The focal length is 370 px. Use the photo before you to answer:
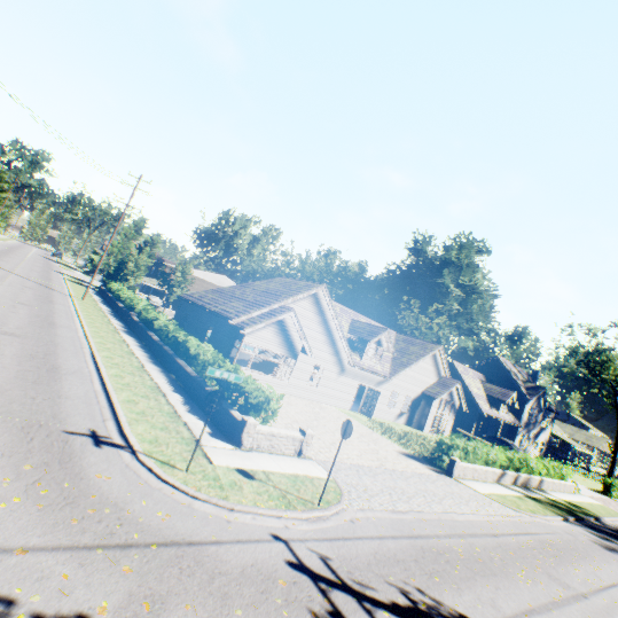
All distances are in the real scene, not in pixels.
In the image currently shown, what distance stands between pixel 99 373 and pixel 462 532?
13.9 m

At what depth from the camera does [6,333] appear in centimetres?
1444

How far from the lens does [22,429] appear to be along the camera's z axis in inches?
322

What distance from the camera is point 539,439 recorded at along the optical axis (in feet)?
167

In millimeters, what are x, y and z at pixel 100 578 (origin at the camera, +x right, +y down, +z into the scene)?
(-2835, 3667, 5219)

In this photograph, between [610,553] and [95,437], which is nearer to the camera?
[95,437]

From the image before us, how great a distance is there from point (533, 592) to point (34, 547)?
456 inches

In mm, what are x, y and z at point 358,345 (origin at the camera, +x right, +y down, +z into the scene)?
(4017, 2956, 29709)

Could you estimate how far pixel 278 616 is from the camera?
5.78 metres

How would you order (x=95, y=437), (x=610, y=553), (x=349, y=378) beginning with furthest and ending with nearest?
(x=349, y=378) > (x=610, y=553) > (x=95, y=437)

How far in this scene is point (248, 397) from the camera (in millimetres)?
13543

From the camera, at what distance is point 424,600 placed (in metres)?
7.71

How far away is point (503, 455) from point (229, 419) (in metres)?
19.3

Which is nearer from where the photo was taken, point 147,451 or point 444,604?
point 444,604

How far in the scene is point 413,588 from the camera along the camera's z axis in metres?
7.96

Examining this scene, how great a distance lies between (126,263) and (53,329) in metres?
28.5

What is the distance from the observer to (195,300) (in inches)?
1070

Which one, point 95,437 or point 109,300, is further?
point 109,300

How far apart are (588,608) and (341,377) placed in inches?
723

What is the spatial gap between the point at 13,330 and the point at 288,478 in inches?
504

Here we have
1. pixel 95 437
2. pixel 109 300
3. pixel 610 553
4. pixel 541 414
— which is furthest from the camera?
pixel 541 414

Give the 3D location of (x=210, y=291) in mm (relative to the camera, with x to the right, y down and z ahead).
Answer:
(-7761, -1361, 29097)

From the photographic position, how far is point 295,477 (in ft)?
36.6
